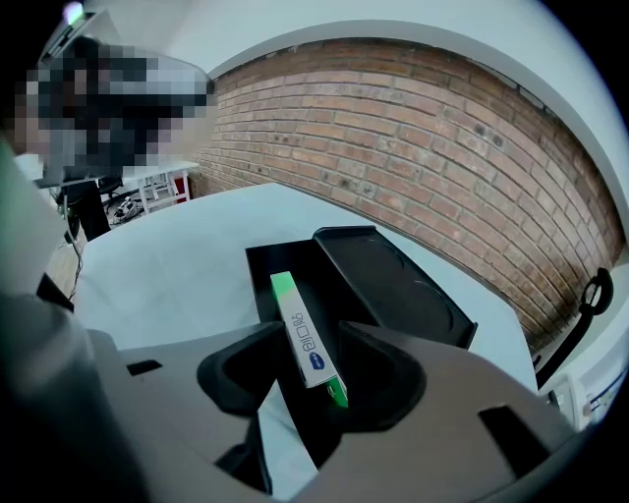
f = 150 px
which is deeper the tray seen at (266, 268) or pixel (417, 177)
pixel (417, 177)
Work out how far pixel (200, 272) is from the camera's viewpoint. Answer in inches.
approximately 8.5 inches
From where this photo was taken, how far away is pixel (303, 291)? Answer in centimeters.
approximately 22.7 centimeters
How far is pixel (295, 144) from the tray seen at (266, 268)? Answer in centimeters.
approximately 61.6 centimeters
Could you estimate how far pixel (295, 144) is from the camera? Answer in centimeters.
approximately 58.1 centimeters
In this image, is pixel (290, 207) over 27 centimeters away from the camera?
yes
